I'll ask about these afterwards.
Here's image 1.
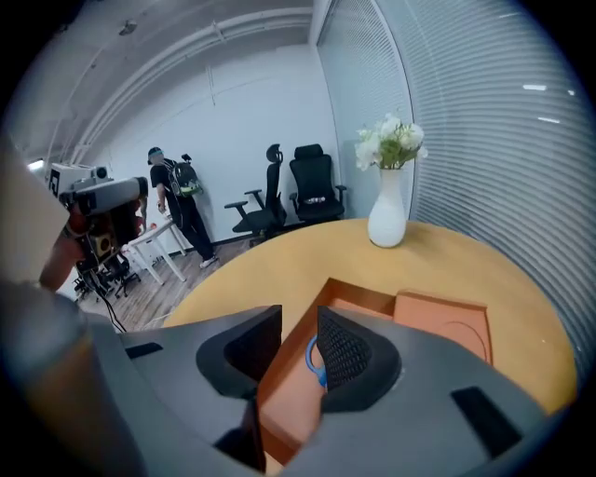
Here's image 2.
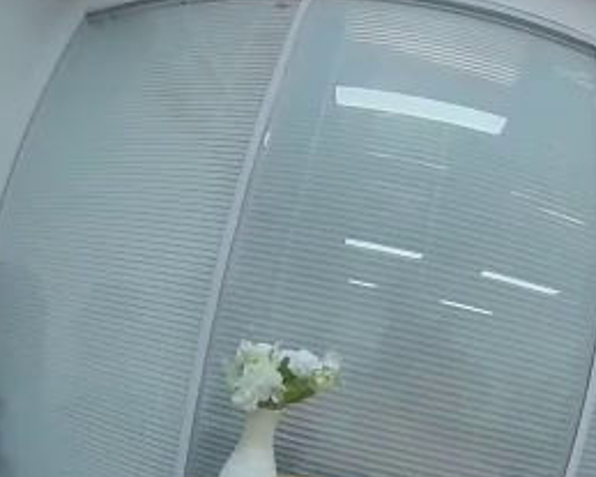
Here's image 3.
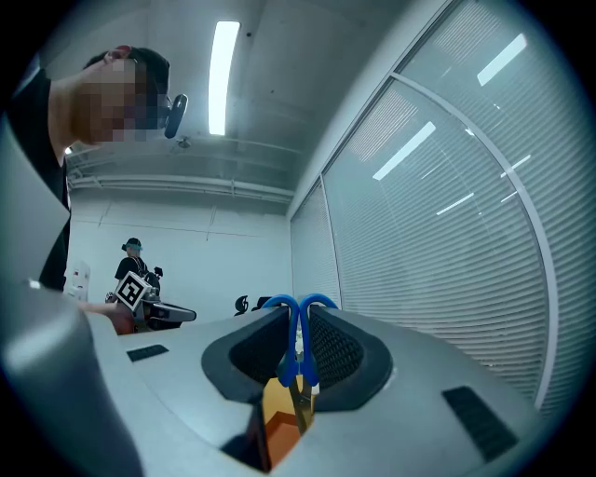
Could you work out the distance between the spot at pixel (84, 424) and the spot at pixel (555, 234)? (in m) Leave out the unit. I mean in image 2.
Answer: 1.60
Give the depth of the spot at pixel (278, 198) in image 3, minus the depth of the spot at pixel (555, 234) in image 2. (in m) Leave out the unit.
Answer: 1.45
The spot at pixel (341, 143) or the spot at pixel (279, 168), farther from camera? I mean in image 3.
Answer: spot at pixel (279, 168)
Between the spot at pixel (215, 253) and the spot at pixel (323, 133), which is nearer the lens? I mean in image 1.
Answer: spot at pixel (323, 133)
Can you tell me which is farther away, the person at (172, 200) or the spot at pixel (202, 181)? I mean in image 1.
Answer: spot at pixel (202, 181)
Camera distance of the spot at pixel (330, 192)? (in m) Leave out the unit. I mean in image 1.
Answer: 1.75
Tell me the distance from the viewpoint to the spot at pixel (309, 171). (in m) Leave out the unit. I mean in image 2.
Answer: 1.08
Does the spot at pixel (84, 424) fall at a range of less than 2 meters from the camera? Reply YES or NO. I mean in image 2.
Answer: YES.
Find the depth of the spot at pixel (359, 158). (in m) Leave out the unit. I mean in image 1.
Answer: 0.27
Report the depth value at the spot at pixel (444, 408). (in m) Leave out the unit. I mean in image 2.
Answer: 0.79
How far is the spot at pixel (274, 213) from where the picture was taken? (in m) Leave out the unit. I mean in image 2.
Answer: 1.05
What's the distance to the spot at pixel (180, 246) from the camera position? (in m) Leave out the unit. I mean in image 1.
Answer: 2.12
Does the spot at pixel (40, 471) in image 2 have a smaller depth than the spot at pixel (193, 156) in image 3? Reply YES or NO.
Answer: YES.
